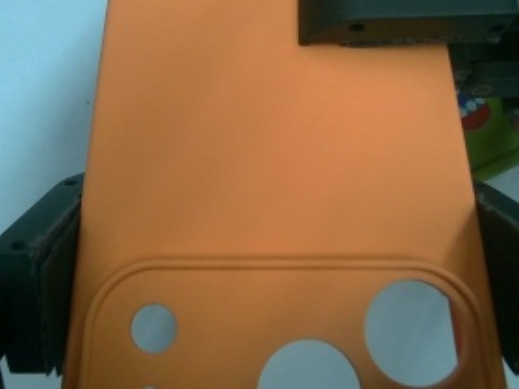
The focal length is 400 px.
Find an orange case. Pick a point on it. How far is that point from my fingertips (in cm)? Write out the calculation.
Where the fingertips would meet: at (265, 193), depth ~ 11.4 cm
Orange case: at (262, 210), depth ~ 7.0 cm
Ahead = object depth - fingertip depth = 7.0 - 11.4 = -4.4 cm
Right of the fingertips ~ -0.4 cm
Down from the fingertips ~ 0.0 cm
Distance = sqrt(ahead**2 + right**2 + down**2) = sqrt((-4.4)**2 + (-0.4)**2 + 0.0**2) = 4.4 cm
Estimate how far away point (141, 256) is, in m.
0.068
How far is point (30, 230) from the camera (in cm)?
6.4
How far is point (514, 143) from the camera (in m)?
0.167
